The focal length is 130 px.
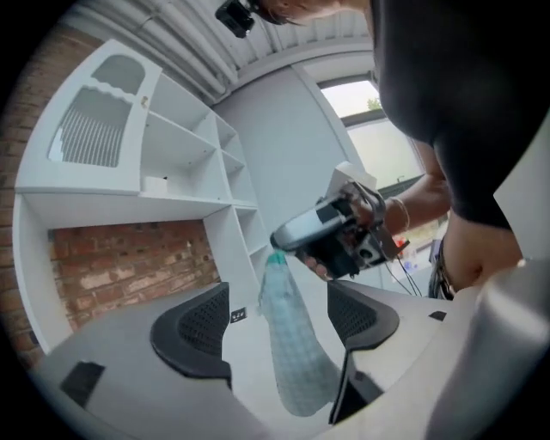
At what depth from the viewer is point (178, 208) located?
1.332 ft

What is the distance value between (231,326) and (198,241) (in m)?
0.503

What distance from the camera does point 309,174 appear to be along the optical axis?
902 mm

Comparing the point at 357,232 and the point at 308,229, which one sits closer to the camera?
the point at 308,229

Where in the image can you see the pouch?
[290, 345]

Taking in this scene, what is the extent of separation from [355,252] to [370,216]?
0.055 meters

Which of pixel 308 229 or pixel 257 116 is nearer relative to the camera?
pixel 308 229

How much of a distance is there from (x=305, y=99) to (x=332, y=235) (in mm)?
1346

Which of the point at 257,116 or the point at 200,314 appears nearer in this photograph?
the point at 200,314

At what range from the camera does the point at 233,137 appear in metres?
0.905

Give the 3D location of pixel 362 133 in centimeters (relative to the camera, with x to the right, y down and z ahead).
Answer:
(88.5, -91.4, 109.7)

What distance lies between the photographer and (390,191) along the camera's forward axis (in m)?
1.006

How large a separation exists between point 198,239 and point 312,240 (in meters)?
0.772

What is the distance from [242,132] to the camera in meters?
1.035

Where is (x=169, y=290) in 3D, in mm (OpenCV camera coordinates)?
(-493, 324, 441)

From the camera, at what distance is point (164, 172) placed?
50.3 centimetres

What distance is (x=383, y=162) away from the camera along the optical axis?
3.480 ft

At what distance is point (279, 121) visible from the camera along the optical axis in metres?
0.961
